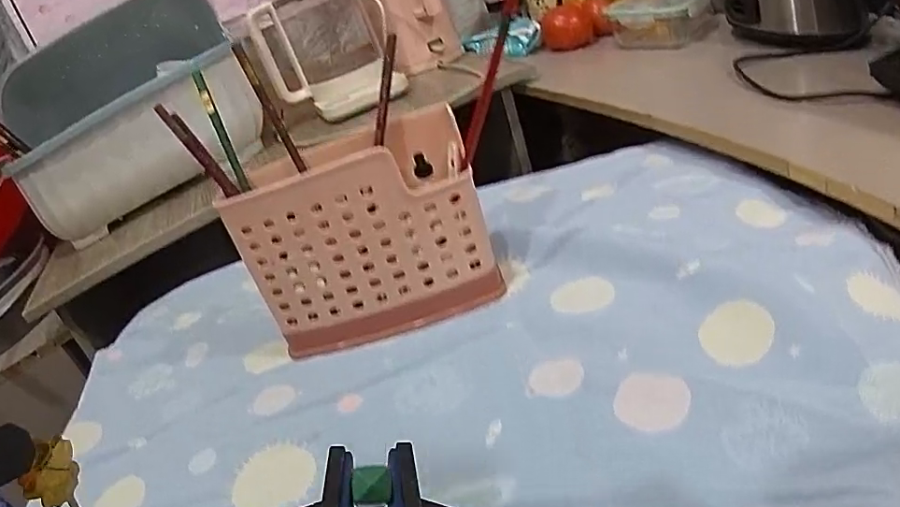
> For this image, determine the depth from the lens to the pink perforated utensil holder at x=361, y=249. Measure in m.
Estimated at 0.422 meters.
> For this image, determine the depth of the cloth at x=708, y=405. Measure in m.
Estimated at 0.286 meters.
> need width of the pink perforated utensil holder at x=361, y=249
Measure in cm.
It measures about 17.9 centimeters.
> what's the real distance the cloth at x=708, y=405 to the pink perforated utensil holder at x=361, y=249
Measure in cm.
About 26.0 centimeters, straight-line.
